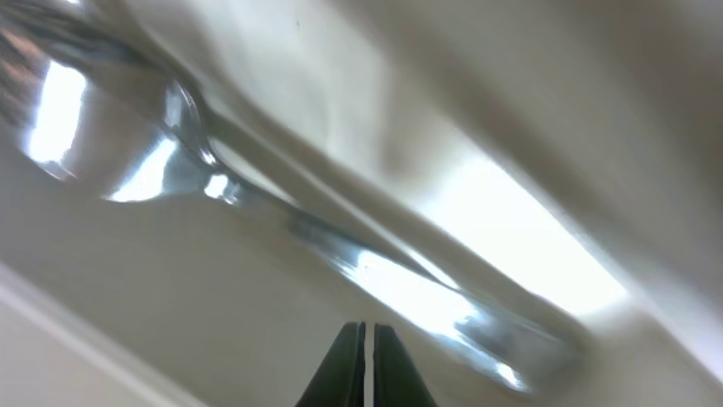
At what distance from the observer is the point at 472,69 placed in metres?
0.086

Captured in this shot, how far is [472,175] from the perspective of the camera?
0.099m

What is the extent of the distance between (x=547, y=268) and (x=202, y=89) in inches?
3.99

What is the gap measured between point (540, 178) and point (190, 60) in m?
0.090

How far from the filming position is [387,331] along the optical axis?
87 millimetres

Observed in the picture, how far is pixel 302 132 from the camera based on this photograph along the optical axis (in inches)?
4.14

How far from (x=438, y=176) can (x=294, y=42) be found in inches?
1.82

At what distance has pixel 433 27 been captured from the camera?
0.084 m

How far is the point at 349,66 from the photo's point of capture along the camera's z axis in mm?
93

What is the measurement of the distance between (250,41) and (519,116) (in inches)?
2.51

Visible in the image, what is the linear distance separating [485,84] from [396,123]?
22mm

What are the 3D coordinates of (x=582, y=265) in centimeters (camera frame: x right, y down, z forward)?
(5.7, 1.6, 10.4)

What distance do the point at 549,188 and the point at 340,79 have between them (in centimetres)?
5.5

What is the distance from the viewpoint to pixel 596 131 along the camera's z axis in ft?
0.283

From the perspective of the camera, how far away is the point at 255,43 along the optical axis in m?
0.096

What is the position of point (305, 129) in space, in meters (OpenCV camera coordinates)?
(-0.014, -0.019, 0.104)

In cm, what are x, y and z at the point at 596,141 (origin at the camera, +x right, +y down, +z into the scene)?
(5.1, -1.3, 8.7)

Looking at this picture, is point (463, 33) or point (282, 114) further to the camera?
point (282, 114)

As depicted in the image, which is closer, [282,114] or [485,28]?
[485,28]

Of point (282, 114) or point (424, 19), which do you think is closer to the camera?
point (424, 19)

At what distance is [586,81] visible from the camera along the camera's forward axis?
0.082m
